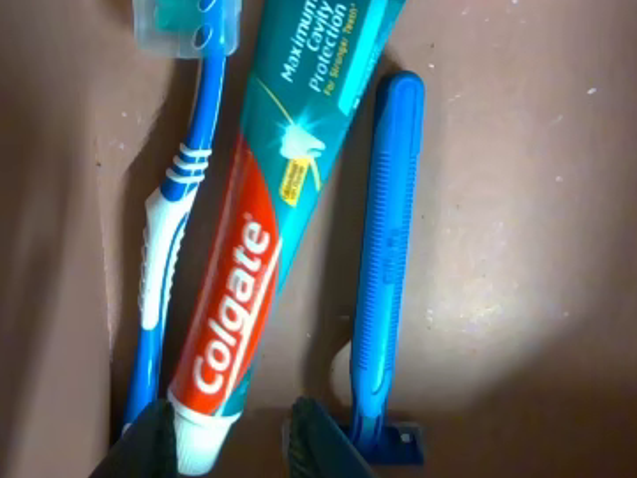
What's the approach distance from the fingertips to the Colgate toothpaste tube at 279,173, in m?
0.060 m.

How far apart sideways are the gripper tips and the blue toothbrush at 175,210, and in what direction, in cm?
1.6 cm left.

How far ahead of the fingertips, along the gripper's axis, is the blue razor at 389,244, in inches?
2.4 in.

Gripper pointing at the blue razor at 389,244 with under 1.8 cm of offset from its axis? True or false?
False.

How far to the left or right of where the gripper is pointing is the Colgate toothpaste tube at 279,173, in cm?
1.1 cm right.

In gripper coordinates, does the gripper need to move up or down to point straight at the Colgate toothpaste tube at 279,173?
Up.

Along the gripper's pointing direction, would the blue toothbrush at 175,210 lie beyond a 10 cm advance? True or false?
False.

